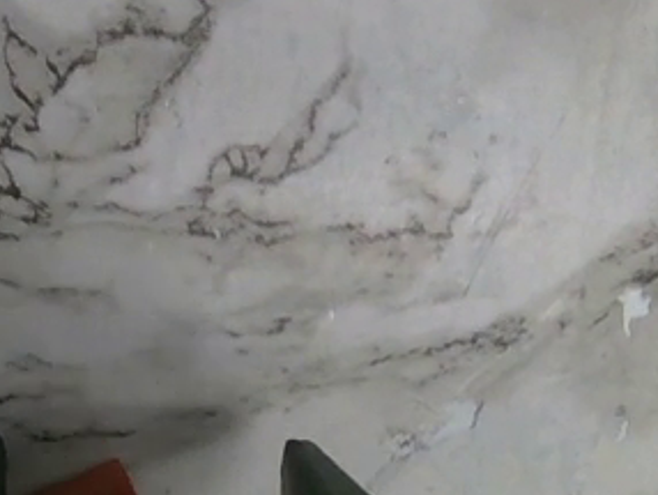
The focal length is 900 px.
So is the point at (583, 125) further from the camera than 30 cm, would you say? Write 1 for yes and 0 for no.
0

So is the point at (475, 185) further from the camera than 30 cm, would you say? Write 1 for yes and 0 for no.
0

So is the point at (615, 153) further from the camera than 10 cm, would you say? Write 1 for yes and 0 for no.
1

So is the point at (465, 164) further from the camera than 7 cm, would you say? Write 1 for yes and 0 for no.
1

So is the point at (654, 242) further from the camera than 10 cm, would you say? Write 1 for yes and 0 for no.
1

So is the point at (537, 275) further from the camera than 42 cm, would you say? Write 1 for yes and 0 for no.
0

